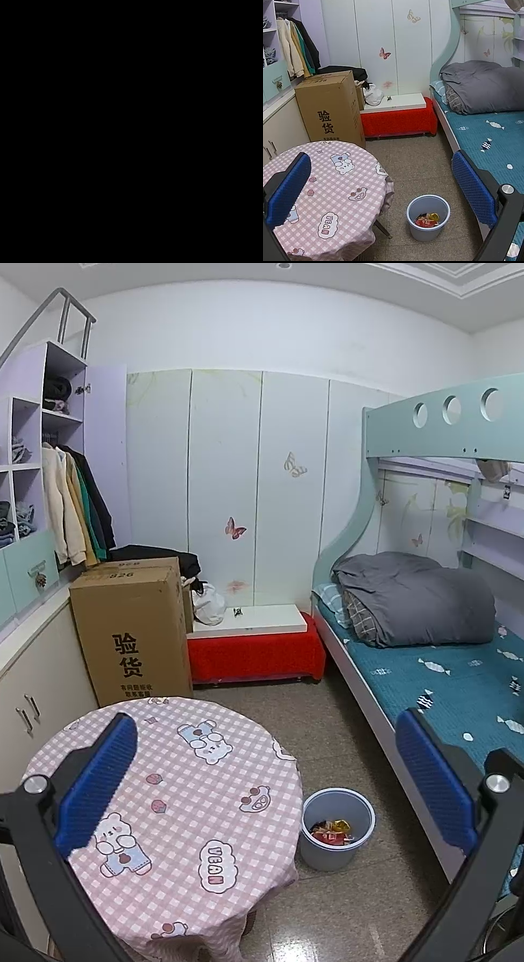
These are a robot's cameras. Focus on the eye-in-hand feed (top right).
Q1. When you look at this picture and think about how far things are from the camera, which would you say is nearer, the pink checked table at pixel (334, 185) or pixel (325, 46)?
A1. pink checked table at pixel (334, 185)

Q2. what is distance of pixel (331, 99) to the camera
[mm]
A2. 1320

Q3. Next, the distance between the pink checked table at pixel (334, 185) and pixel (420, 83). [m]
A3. 1.669

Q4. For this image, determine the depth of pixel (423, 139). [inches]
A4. 76.8

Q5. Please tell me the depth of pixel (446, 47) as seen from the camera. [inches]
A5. 68.8

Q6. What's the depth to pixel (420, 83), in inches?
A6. 78.7

